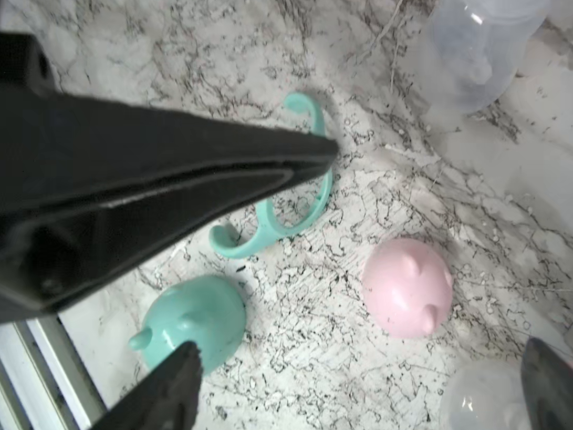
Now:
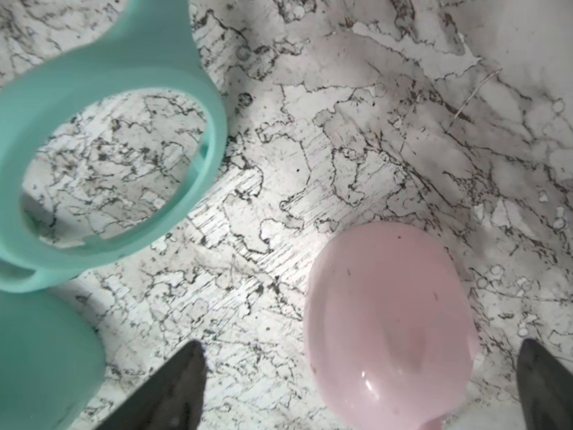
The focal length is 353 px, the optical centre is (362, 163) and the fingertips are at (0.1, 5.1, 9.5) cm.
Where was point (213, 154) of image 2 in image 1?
[323, 199]
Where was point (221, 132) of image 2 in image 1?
[329, 186]
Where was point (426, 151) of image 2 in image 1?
[421, 200]
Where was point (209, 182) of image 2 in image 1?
[318, 214]
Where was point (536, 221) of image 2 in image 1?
[483, 237]
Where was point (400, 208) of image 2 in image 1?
[411, 230]
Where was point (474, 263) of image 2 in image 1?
[453, 262]
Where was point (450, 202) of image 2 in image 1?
[436, 226]
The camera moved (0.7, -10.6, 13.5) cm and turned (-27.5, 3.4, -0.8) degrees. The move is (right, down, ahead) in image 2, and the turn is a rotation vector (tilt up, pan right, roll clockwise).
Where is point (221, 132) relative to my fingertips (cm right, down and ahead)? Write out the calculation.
In image 1: (329, 186)
Lens distortion: small
Without the rotation = (329, 186) rotated by (27.5, -3.4, 0.8) degrees = (304, 6)
Disparity in y = 6 - 132 = -126 px
Pixels from centre = 6 - 163 = -157 px
Depth = (focal length × move down - pixels from centre × move ahead) / disparity = (353 × (-10.6) - (-157) × 13.5) / (-126) = (-3741.8 - (-2119.5)) / (-126) = -1622.3 / (-126) = 12.9 cm
Right of the camera = (x - centre x) × depth / focal length = (221 - 362) × 12.9 / 353 = -5.2 cm
Down from the camera = (y - centre y) × depth / focal length = (132 - 163) × 12.9 / 353 = -1.1 cm
Offset = (right, down, depth) - fingertips = (-5.2, -1.1, 12.9) - (0.1, 5.1, 9.5) = (-5.3, -6.2, 3.4) cm
If I closed now, would that point be between the fingertips? no
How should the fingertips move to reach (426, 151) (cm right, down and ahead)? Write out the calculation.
In image 1: (421, 200)
Lens distortion: small
Without the rotation = (421, 200) rotated by (27.5, -3.4, 0.8) degrees = (403, 25)
Disparity in y = 25 - 151 = -126 px
Pixels from centre = 25 - 163 = -138 px
Depth = (focal length × move down - pixels from centre × move ahead) / disparity = (353 × (-10.6) - (-138) × 13.5) / (-126) = (-3741.8 - (-1863)) / (-126) = -1878.8 / (-126) = 14.9 cm
Right of the camera = (x - centre x) × depth / focal length = (426 - 362) × 14.9 / 353 = 2.7 cm
Down from the camera = (y - centre y) × depth / focal length = (151 - 163) × 14.9 / 353 = -0.5 cm
Offset = (right, down, depth) - fingertips = (2.7, -0.5, 14.9) - (0.1, 5.1, 9.5) = (2.6, -5.6, 5.4) cm
If I closed now, would that point be between the fingertips? no
